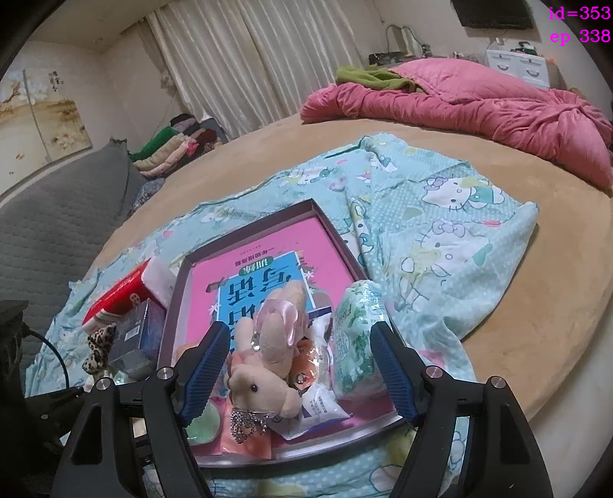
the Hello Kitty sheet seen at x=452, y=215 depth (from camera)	248 millimetres
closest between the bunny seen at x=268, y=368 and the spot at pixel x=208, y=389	the spot at pixel x=208, y=389
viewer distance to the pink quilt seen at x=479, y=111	351 millimetres
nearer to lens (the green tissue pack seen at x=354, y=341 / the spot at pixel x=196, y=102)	the green tissue pack seen at x=354, y=341
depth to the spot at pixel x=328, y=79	2247 millimetres
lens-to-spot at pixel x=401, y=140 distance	491 millimetres
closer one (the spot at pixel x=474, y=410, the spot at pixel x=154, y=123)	the spot at pixel x=474, y=410
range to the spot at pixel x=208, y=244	349 millimetres
